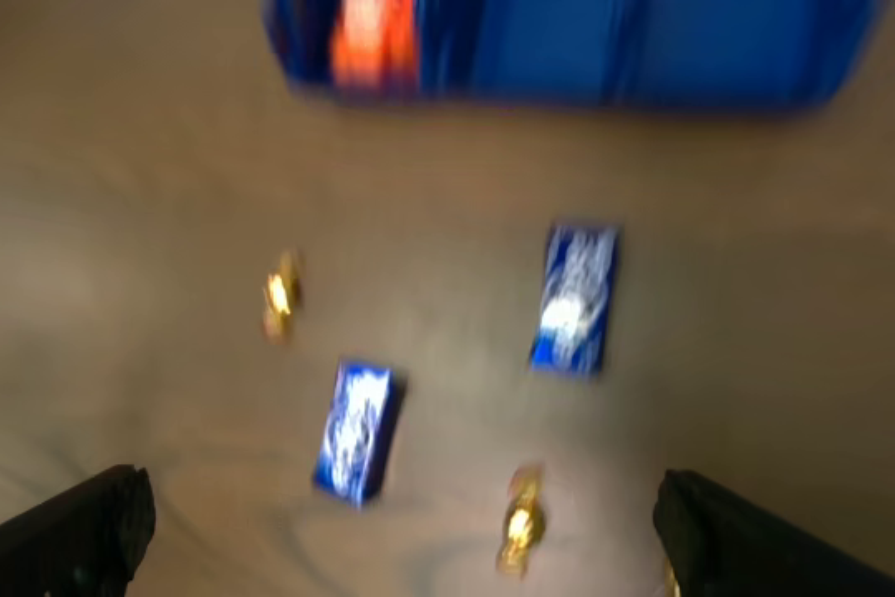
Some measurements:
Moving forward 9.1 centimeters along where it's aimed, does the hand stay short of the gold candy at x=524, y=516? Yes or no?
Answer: Yes.
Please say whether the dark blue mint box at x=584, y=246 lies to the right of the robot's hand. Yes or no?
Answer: Yes.
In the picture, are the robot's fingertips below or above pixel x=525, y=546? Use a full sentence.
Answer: The robot's fingertips appear above pixel x=525, y=546 in the picture.
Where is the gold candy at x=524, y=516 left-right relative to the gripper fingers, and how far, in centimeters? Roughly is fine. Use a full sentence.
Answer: Measured sideways from the fingers, the position of the gold candy at x=524, y=516 is 6 centimeters right.
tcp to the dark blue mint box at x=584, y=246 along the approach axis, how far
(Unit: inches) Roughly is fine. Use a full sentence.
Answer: Along where the gripper points, the separation between its tips and the dark blue mint box at x=584, y=246 is 10 inches.
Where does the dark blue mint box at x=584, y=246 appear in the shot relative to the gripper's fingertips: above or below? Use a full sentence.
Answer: The dark blue mint box at x=584, y=246 appears above the gripper's fingertips in the shot.
